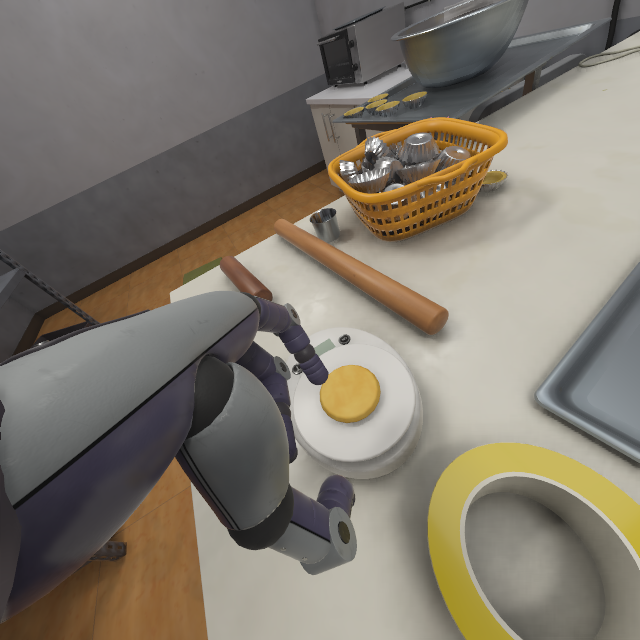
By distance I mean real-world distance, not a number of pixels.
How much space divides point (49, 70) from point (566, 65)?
112.04 inches

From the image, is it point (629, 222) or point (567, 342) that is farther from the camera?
point (629, 222)

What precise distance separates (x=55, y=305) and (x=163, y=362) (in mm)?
3421

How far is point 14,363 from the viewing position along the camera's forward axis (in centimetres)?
5.4

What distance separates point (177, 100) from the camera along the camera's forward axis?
2106 millimetres

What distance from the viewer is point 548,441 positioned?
0.21 meters

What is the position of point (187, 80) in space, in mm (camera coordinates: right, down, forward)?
(-1006, -1819, 2069)

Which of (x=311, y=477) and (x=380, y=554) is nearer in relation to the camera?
(x=380, y=554)

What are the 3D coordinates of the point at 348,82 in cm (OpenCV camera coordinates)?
(17.8, -148.5, 170.4)

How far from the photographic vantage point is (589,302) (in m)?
0.28

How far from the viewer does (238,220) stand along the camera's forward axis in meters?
2.69

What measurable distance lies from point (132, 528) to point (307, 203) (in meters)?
2.41

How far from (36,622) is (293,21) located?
3661 millimetres

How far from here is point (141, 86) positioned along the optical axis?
1.98 meters

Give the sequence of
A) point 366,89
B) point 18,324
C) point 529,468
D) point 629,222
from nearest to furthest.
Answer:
point 529,468, point 629,222, point 366,89, point 18,324

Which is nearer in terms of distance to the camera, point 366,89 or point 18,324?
point 366,89

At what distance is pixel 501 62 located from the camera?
74.0cm

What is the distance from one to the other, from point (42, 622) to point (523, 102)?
2.10 metres

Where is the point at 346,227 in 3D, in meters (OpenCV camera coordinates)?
(0.050, -0.176, 0.519)

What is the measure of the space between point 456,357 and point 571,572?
0.538 ft

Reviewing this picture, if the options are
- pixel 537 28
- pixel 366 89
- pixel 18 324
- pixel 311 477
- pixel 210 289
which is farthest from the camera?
pixel 18 324

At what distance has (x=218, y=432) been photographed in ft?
0.24

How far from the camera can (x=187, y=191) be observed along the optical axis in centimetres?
246.8
